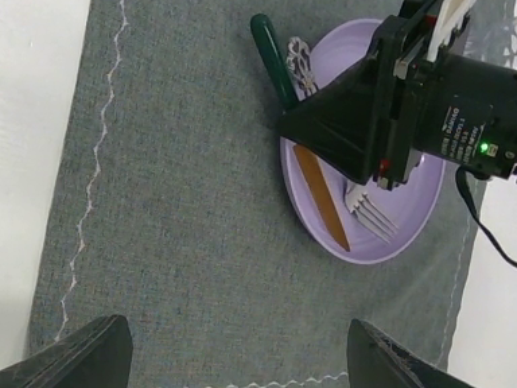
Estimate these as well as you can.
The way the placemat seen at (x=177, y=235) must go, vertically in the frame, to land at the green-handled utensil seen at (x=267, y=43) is up.
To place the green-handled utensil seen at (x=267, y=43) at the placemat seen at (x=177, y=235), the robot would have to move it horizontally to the left in the image.
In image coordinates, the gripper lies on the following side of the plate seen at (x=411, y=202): left.
